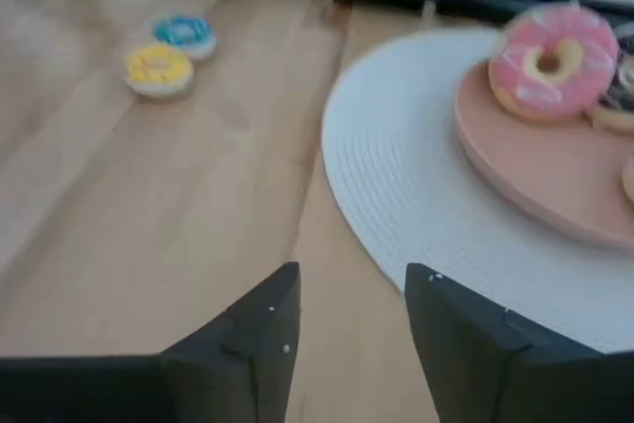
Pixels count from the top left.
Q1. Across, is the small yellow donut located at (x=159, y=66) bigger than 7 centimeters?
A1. Nope

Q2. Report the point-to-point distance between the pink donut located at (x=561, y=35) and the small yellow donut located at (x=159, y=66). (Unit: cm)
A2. 29.2 centimeters

